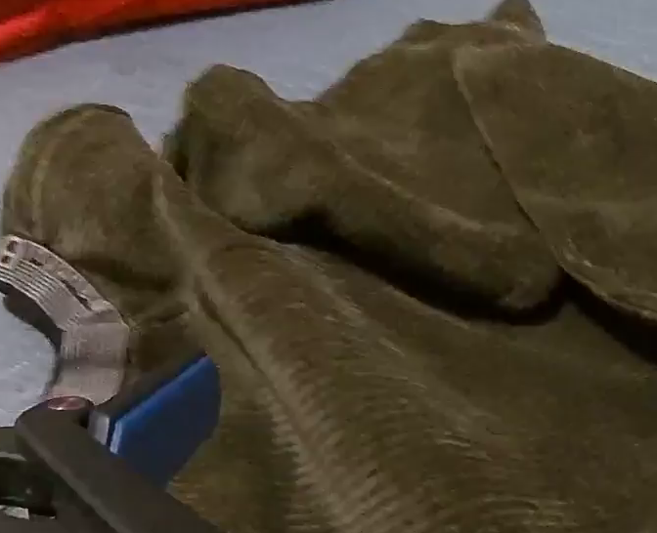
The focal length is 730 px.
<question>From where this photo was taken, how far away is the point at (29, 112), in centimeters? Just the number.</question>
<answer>77.9</answer>
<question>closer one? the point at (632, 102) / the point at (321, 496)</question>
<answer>point at (321, 496)</answer>
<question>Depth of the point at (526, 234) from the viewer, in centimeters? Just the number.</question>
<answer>38.9</answer>
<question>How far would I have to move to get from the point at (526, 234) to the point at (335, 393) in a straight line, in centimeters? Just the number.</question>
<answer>14.4</answer>
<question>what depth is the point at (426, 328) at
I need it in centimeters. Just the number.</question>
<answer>38.2</answer>
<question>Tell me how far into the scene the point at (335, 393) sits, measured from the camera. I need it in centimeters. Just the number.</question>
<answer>32.2</answer>
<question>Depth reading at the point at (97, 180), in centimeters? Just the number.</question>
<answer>45.5</answer>
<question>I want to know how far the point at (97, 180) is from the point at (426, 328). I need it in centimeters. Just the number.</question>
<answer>23.1</answer>
